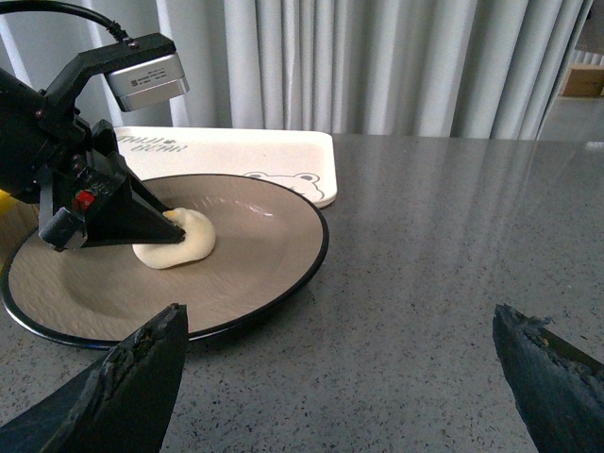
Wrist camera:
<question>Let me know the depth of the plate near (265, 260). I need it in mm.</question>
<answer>Approximately 299 millimetres.</answer>
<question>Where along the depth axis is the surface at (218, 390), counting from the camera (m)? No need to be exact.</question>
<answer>Approximately 0.23 metres.</answer>
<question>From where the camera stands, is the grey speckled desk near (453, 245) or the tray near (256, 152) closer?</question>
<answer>The grey speckled desk.</answer>
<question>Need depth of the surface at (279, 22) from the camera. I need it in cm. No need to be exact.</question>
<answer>Approximately 60 centimetres.</answer>
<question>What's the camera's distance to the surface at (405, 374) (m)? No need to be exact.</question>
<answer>Approximately 0.24 metres.</answer>
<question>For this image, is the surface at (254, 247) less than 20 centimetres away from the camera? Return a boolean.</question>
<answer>False</answer>
